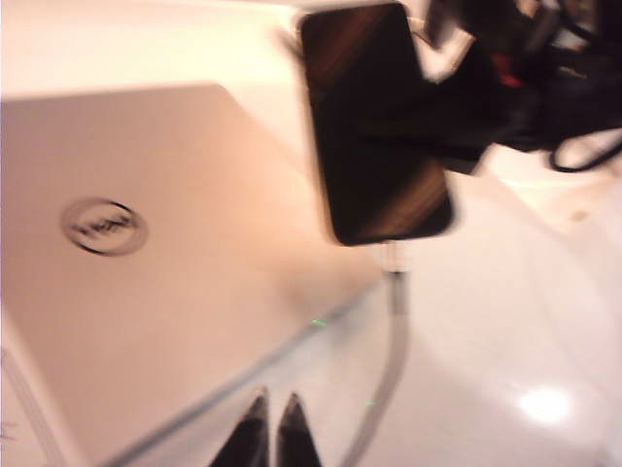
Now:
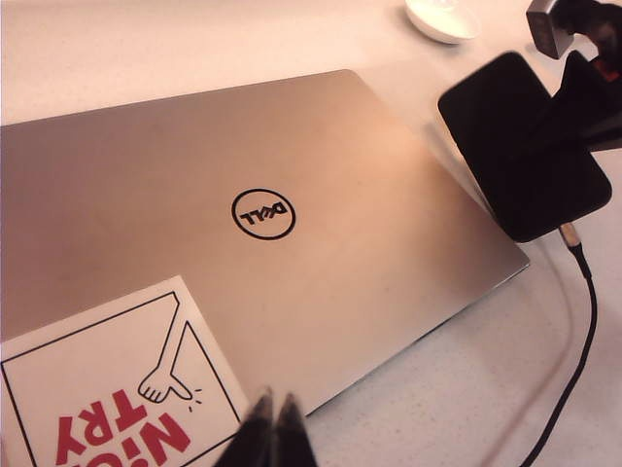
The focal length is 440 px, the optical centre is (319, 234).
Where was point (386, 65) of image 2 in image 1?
[260, 84]
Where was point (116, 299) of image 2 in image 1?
out of view
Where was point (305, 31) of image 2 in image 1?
[176, 44]
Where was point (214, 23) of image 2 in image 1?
[70, 29]
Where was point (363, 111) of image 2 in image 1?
[230, 125]
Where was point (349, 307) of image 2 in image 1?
[196, 324]
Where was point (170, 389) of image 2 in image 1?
out of view
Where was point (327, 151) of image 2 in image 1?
[185, 163]
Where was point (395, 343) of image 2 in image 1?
[244, 359]
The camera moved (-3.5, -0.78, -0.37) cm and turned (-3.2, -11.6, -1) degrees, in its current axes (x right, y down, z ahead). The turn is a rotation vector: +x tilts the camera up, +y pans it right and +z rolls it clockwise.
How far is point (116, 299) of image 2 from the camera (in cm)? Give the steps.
In image 1: out of view, so can't triangulate
Depth ≈ 21.7 cm
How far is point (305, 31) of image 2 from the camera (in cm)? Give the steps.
In image 1: (176, 44)
Lens distortion: small
Without the rotation = (176, 44) rotated by (3.2, 11.6, 1) degrees = (271, 21)
Disparity in x = 271 − 305 = -34 px
Pixels from centre = 271 − 319 = -48 px
Depth = (focal length × move right − pixels from centre × move ahead) ÷ disparity = (440 × (-3.5) − (-48) × (-0.37)) ÷ (-34) = (-1540 − 17.76) ÷ (-34) = -1557.76 ÷ (-34) = 45.8 cm
